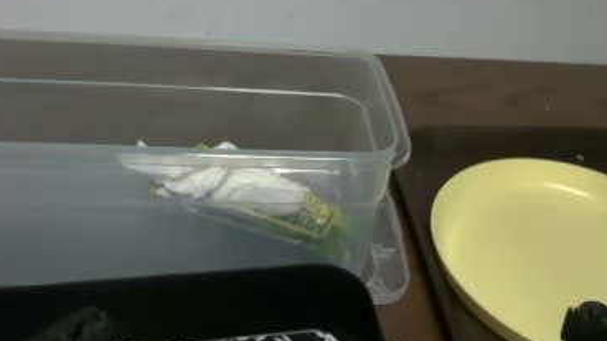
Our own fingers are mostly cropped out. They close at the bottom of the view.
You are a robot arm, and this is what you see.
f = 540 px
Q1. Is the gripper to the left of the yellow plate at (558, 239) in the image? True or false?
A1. True.

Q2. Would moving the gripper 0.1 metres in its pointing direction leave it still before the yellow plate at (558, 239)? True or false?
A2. True.

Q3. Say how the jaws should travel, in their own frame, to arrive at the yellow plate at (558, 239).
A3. Right by 0.149 metres / down by 0.144 metres / forward by 0.225 metres.

